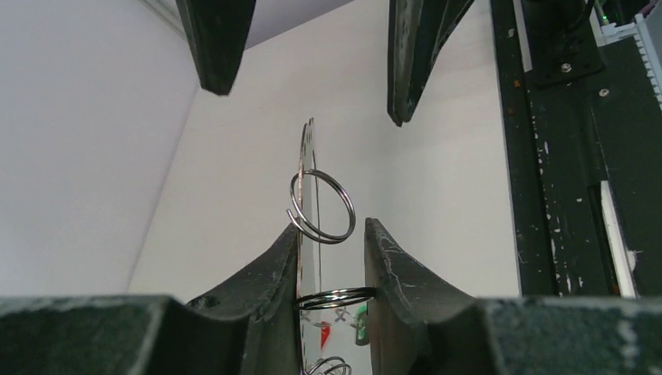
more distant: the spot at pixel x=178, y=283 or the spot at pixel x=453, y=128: The spot at pixel x=178, y=283
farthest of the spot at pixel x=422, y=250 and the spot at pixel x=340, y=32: The spot at pixel x=340, y=32
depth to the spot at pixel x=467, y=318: 4 cm
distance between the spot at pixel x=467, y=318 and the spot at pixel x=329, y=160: 58 cm
